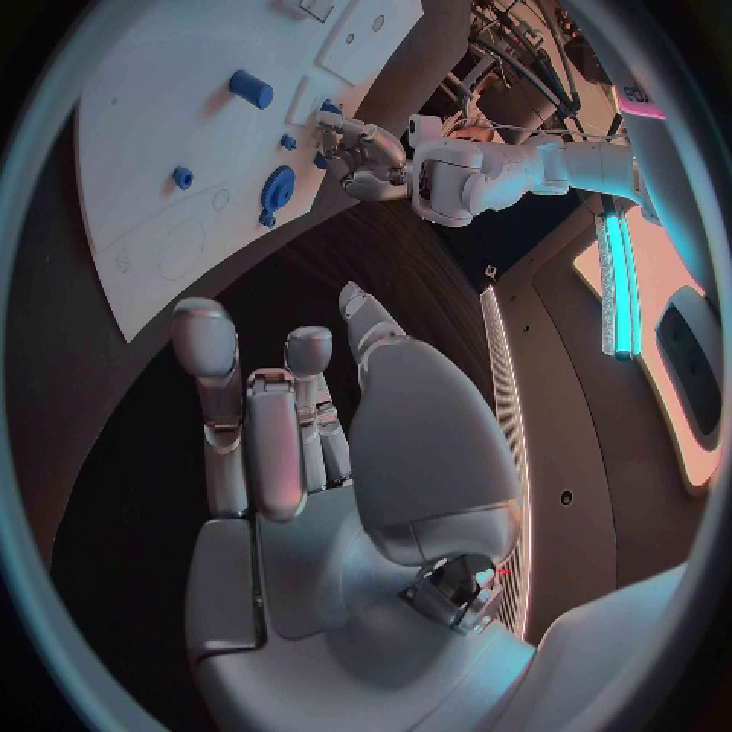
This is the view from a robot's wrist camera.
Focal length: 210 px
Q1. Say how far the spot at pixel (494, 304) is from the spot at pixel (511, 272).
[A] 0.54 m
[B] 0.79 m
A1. [A]

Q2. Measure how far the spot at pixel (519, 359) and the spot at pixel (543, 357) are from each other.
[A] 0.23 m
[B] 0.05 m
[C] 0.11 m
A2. [A]

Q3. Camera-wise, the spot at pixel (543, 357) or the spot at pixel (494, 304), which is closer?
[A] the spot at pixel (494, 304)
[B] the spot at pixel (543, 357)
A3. [B]

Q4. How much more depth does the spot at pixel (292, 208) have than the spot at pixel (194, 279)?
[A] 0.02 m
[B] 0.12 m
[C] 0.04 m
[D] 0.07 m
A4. [B]

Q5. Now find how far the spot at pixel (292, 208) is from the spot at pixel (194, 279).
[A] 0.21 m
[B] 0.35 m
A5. [A]

